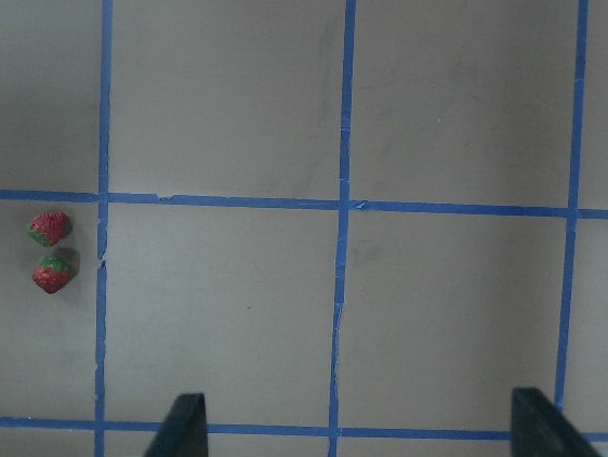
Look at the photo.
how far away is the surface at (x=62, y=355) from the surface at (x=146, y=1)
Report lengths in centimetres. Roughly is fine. 37
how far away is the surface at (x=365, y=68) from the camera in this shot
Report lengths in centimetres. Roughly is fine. 50
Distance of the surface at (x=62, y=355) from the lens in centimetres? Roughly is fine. 52
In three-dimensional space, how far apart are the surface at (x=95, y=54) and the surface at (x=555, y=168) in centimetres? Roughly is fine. 48
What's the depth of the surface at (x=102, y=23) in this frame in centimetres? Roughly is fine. 50
